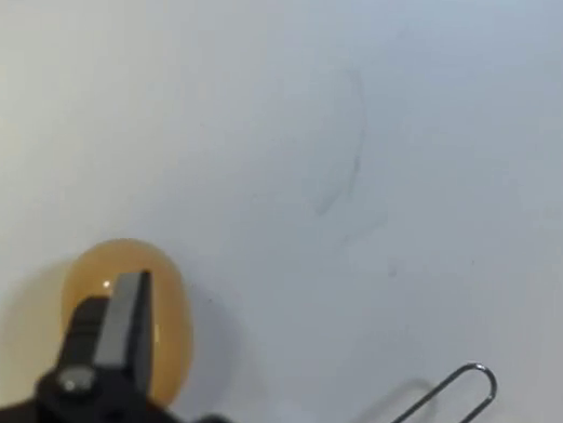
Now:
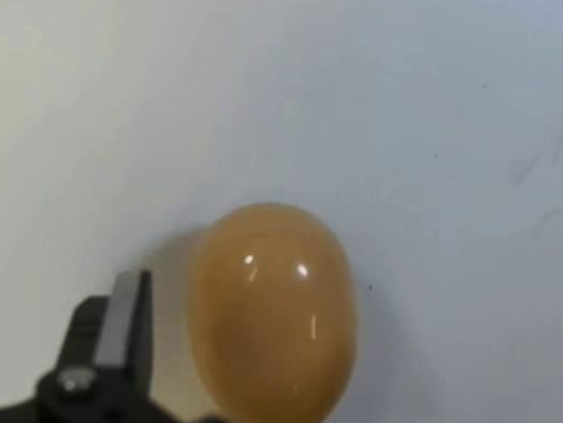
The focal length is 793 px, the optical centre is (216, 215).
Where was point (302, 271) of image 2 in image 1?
hidden
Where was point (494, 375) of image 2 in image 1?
[310, 364]
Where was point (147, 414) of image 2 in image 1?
on the gripper
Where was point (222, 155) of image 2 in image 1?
[89, 201]
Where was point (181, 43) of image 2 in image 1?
[53, 116]
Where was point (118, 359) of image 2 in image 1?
on the gripper
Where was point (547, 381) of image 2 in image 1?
[351, 367]
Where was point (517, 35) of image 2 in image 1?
[314, 103]
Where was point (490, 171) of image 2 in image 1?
[298, 207]
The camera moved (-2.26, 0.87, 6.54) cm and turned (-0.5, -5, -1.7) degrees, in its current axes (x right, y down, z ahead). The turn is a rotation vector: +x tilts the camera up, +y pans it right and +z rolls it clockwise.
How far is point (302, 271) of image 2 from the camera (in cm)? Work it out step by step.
Same point in image 1: hidden, so can't triangulate
Depth ≈ 18.6 cm
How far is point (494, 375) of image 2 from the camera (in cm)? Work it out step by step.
Same point in image 1: (310, 364)
Lens distortion: small
Corrected for the turn = (310, 364) rotated by (0.5, 5, 1.7) degrees = (376, 363)
Disparity in x = 376 - 494 = -118 px
Pixels from centre = 376 - 216 = 160 px
Depth = (focal length · move right - pixels from centre · move ahead) / disparity = (793 · (-2.26) - 160 · 6.54) / (-118) = (-1792.18 - 1046.4) / (-118) = -2838.58 / (-118) = 24.1 cm
